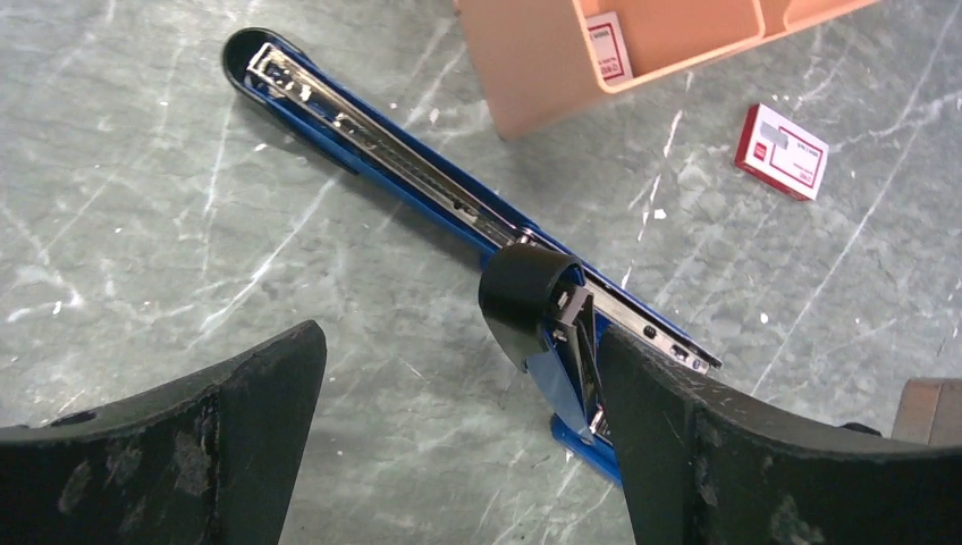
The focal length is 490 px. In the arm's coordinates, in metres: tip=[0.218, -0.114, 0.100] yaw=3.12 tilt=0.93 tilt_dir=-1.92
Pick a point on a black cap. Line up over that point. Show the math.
Black cap: pixel (528, 300)
Going straight down, the gripper lands at: (389, 306)
Error right in the picture ≈ 0.025 m
Error up in the picture ≈ 0.010 m
Picture right, in the arm's axes = (cos(yaw), sin(yaw)) = (cos(3.12), sin(3.12)) = (-1.000, 0.022)
Picture up, in the arm's axes = (-sin(yaw), cos(yaw)) = (-0.022, -1.000)
Move = error right * picture right + error up * picture up = 0.025 * (-1.000, 0.022) + 0.010 * (-0.022, -1.000) = (-0.025, -0.009) m
New position = tip + move = (0.218, -0.114) + (-0.025, -0.009) = (0.193, -0.123) m
Length of the move = sqrt((-0.025)^2 + (-0.009)^2) = 0.027 m
Lined up to begin with (within 0.02 m)? 0.027 >= 0.02, so no
